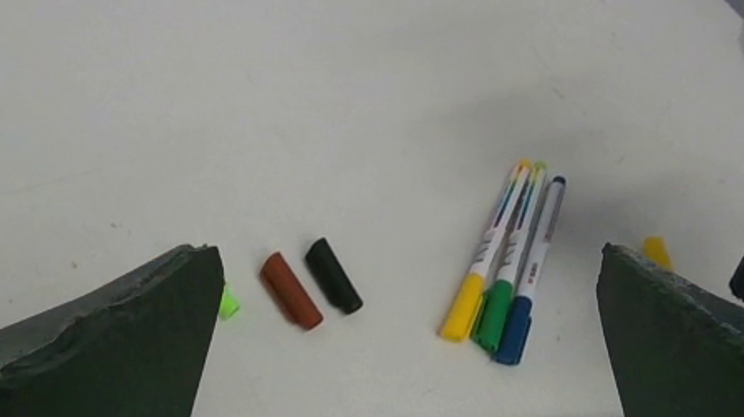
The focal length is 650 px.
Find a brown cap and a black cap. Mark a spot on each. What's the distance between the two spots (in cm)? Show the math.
Brown cap: at (277, 275), depth ≈ 32.3 cm
Black cap: at (322, 260), depth ≈ 33.6 cm
Difference across the image ≈ 2.1 cm
Depth difference = 33.6 − 32.3 = 1.3 cm
Distance = √(difference across the image² + depth difference²) = √(2.1² + 1.3²) = 2.5 cm
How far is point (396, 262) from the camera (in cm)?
35.9
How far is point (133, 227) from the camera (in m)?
0.324
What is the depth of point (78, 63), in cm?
37.1
